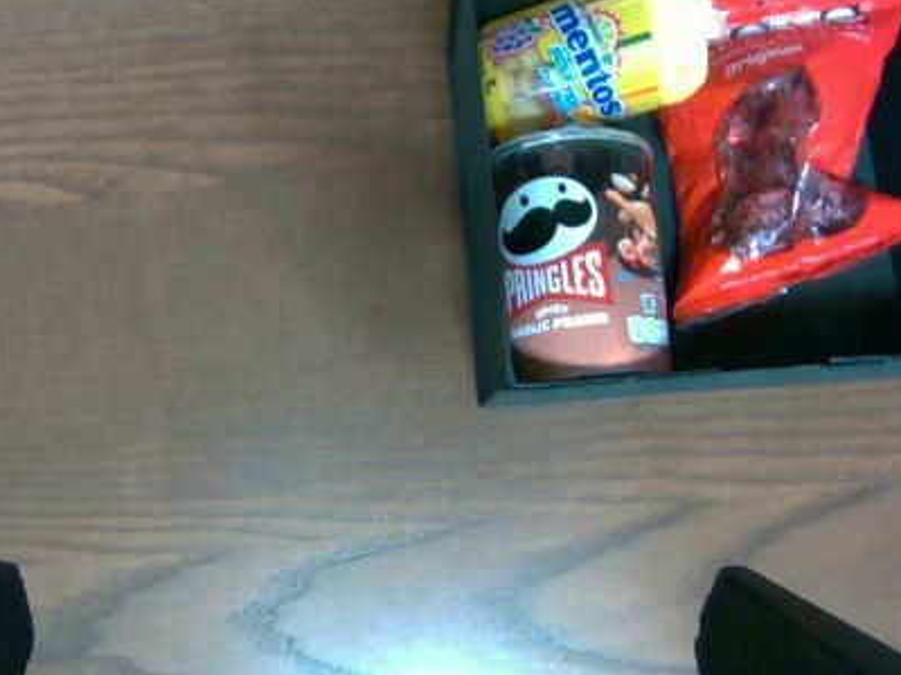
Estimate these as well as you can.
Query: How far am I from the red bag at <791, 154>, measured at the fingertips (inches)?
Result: ~11.8 inches.
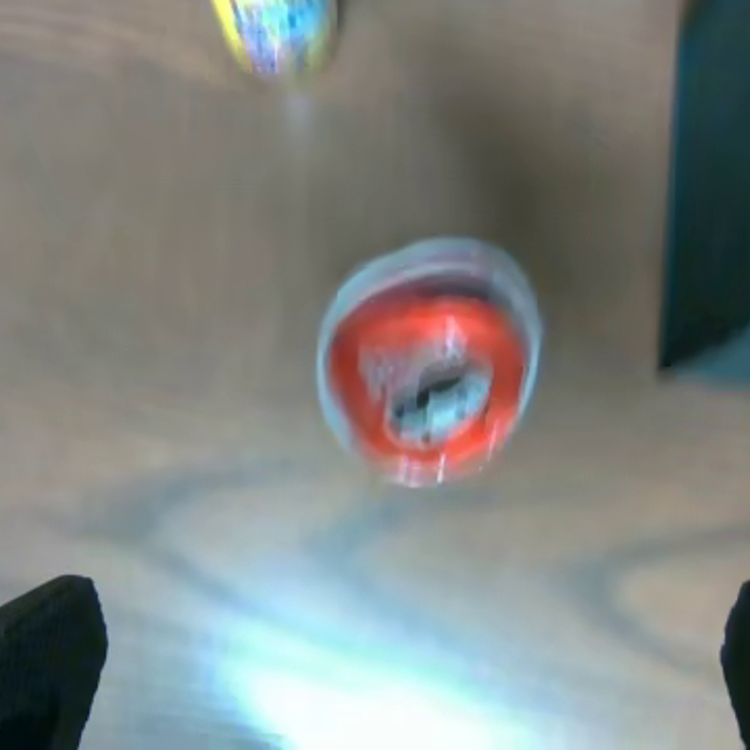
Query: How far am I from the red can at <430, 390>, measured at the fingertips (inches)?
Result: ~4.7 inches.
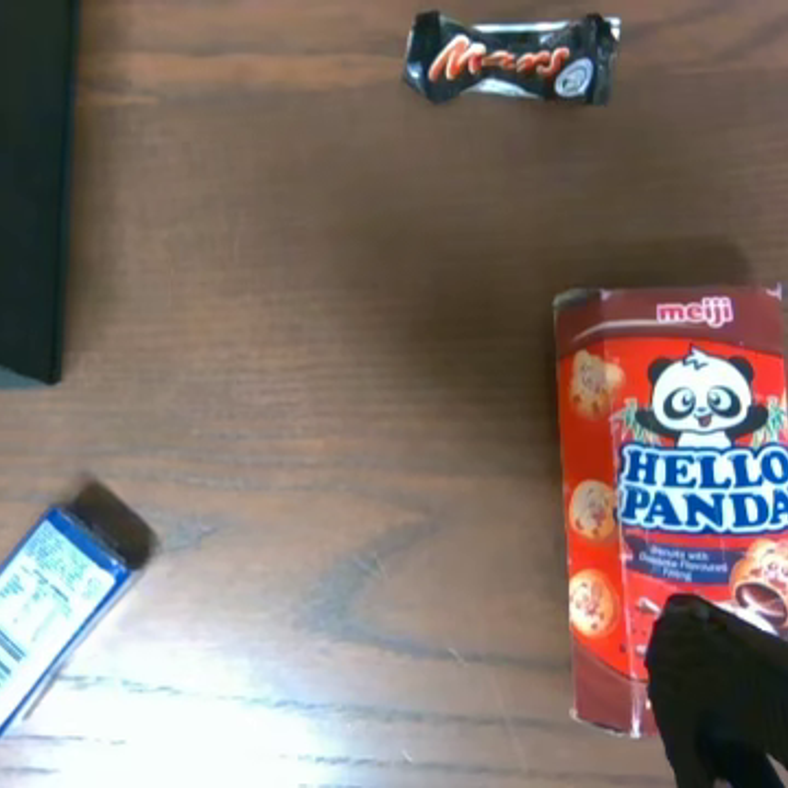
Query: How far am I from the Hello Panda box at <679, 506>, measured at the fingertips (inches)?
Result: ~6.9 inches.
